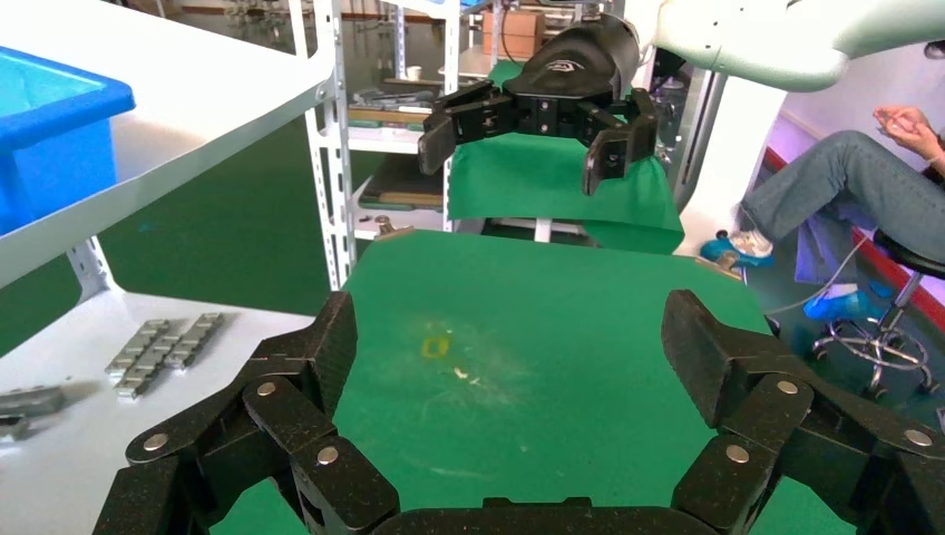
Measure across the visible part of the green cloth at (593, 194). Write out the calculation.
True size ~ 63.5 cm
Edge pixels: (452, 166), (675, 210)
Apparent size = sqrt((675 - 452)**2 + (210 - 166)**2) = 227 px
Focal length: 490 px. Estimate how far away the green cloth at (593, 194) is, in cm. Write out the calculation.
Depth = focal length * true size / apparent size = 490 * 63.5 / 227 = 137.1 cm
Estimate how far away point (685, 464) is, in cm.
46.9
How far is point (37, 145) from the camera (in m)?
0.250
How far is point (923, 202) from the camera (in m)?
1.410
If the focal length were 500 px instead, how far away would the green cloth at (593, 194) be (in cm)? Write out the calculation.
Depth = focal length * true size / apparent size = 500 * 63.5 / 227 = 139.9 cm
